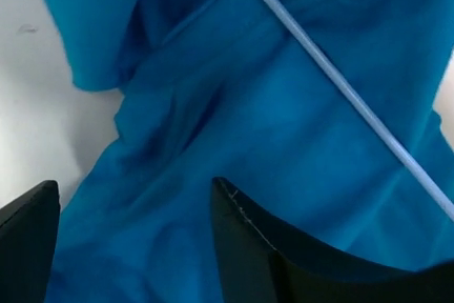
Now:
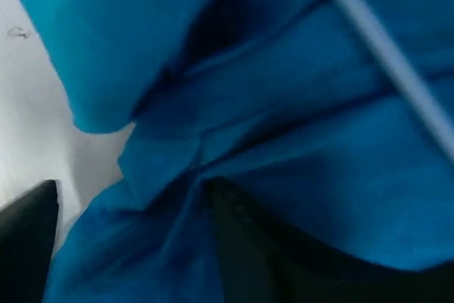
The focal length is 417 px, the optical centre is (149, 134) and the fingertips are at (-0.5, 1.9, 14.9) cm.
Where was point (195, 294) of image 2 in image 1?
[187, 220]
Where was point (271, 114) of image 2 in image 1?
[216, 63]
